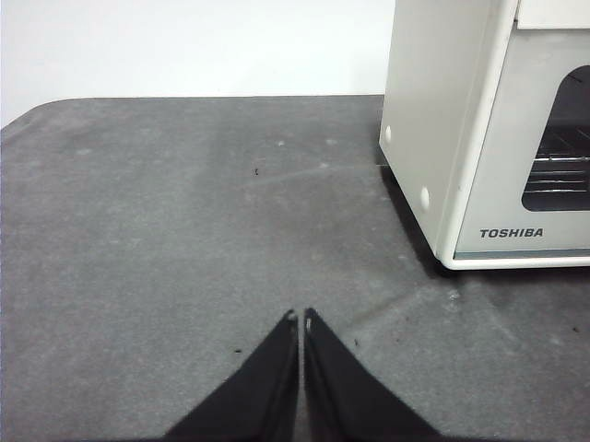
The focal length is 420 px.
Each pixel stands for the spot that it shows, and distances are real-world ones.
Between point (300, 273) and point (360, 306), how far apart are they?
54mm

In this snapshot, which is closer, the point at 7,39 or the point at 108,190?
the point at 108,190

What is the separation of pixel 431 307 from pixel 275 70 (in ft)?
1.637

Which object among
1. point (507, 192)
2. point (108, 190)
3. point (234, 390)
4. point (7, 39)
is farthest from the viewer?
point (7, 39)

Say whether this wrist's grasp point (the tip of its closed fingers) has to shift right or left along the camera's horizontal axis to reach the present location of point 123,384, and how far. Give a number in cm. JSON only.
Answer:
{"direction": "left", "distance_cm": 10.2}

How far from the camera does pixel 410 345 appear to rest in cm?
26.1

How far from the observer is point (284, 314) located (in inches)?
11.14

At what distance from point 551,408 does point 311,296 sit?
154 millimetres

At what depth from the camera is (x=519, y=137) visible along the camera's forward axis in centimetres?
23.2

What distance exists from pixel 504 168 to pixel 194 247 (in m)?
0.235

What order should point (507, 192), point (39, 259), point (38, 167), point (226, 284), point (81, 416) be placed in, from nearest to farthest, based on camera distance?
point (81, 416) → point (507, 192) → point (226, 284) → point (39, 259) → point (38, 167)

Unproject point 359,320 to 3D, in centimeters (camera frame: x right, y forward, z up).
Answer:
(3.8, 27.8, -6.6)

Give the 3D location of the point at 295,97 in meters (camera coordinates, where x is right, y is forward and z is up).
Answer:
(-0.011, 0.690, 0.205)

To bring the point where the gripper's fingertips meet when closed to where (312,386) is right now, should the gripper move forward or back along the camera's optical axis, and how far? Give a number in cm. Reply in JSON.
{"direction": "back", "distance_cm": 2.9}

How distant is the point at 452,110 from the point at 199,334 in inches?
8.23

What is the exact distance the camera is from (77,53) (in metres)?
0.634

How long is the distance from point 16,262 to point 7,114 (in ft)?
1.564

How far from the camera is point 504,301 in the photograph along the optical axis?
0.962ft

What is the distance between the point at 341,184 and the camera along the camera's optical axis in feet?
1.437

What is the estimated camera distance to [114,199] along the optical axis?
0.410 m

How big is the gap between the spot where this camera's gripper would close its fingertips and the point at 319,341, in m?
0.026

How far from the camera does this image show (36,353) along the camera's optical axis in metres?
0.256

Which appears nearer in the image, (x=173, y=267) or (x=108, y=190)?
(x=173, y=267)

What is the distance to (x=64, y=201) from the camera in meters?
0.407

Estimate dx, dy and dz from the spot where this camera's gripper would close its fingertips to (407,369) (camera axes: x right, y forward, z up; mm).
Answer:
(61, 123, -57)

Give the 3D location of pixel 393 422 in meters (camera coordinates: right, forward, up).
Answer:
(0.015, 0.068, -0.033)

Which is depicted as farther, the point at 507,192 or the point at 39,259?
the point at 39,259
